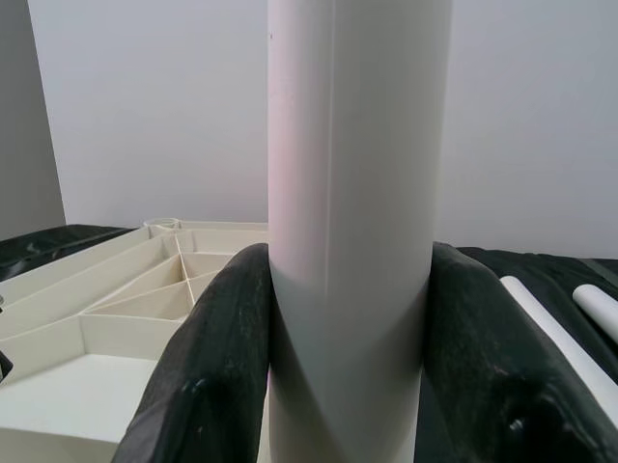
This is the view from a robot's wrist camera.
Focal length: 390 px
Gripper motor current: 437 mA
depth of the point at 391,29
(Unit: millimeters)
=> About 63 mm.
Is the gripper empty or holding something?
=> Holding something
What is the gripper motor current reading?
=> 437 mA
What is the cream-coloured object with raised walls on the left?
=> It looks like a shallow tray or panel divided into sections by raised ribs.
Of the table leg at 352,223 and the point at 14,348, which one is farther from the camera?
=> The point at 14,348.
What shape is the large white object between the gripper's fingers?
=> A long cylinder
